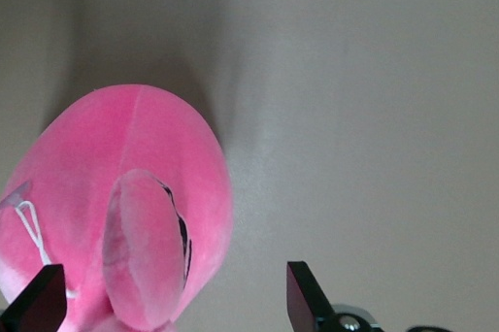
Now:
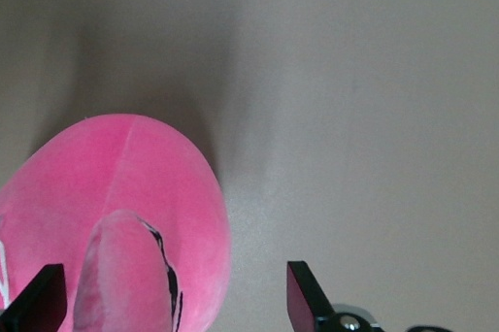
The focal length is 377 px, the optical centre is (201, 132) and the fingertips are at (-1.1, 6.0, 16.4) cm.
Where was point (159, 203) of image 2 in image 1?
[167, 163]
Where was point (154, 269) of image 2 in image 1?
[167, 216]
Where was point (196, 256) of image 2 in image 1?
[202, 209]
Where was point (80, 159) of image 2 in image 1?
[93, 127]
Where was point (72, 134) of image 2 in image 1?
[84, 104]
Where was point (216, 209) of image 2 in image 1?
[218, 167]
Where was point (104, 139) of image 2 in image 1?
[114, 108]
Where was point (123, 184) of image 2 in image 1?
[135, 148]
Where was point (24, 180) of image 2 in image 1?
[45, 147]
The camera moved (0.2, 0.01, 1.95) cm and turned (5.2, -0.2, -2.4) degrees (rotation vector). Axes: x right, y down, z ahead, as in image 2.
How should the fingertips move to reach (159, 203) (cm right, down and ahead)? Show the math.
Same point in image 1: (167, 163)
Lens distortion: small
Corrected for the turn = (167, 163) rotated by (-5.2, 0.2, 2.4) degrees = (166, 196)
Parallax in x = 166 - 159 = 7 px, too small to triangulate
Estimated depth: about 17.7 cm
Right of the camera = (x - centre x) * depth / focal length = (159 - 201) * 17.7 / 377 = -2.0 cm
Down from the camera = (y - centre y) * depth / focal length = (203 - 132) * 17.7 / 377 = 3.3 cm
Offset = (right, down, depth) - fingertips = (-2.0, 3.3, 17.7) - (-1.1, 6.0, 16.4) = (-0.9, -2.7, 1.3) cm
Would the fingertips close on that exact spot? no
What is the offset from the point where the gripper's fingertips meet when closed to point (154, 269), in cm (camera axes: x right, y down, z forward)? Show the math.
Same point in image 1: (167, 216)
Lens distortion: small
Corrected for the turn = (167, 216) rotated by (-5.2, 0.2, 2.4) degrees = (163, 251)
Parallax in y = 251 - 269 = -18 px
Pixels from centre = 251 - 132 = 119 px
Depth = (focal length * move down - pixels from centre * move ahead) / parallax = (377 * 0.01 - 119 * 1.95) / (-18) = (3.77 - 232.05) / (-18) = -228.28 / (-18) = 12.7 cm
Right of the camera = (x - centre x) * depth / focal length = (154 - 201) * 12.7 / 377 = -1.6 cm
Down from the camera = (y - centre y) * depth / focal length = (269 - 132) * 12.7 / 377 = 4.6 cm
Offset = (right, down, depth) - fingertips = (-1.6, 4.6, 12.7) - (-1.1, 6.0, 16.4) = (-0.5, -1.4, -3.7) cm
Would the fingertips close on that exact spot? maybe
